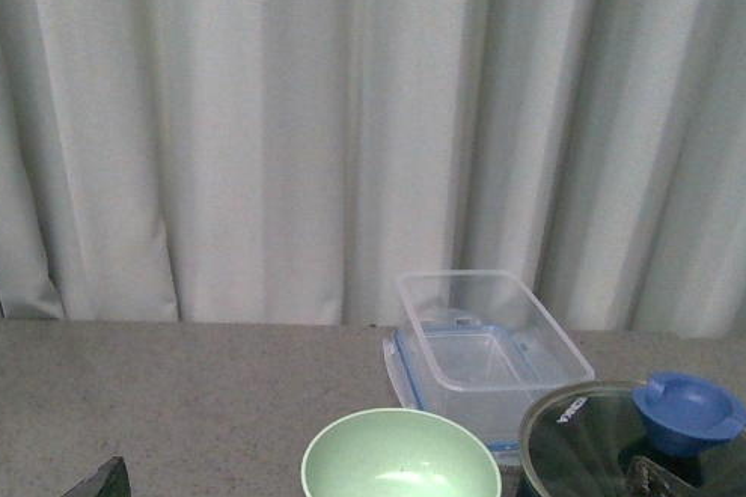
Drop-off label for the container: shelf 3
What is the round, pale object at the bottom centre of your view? A light green bowl.
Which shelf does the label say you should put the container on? The label says it should go on shelf 3.
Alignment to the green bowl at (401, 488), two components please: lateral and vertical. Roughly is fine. 6 centimeters to the right, then 26 centimeters down
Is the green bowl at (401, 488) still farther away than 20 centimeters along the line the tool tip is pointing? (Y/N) Y
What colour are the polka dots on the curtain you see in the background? None; the curtain is plain.
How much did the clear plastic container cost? I can't tell its price from the photo.
